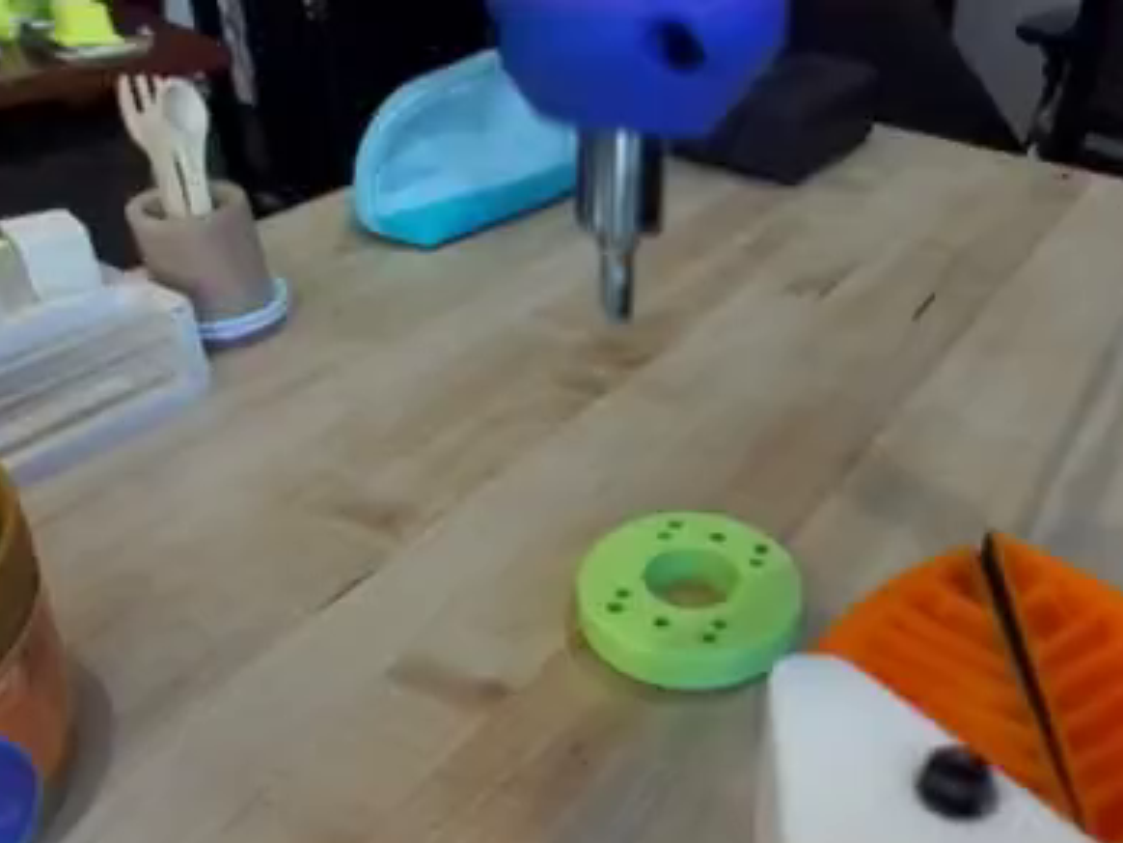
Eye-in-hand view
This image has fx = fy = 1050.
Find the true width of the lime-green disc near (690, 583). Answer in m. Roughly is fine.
0.09m

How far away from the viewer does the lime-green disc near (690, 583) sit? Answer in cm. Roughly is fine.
43cm

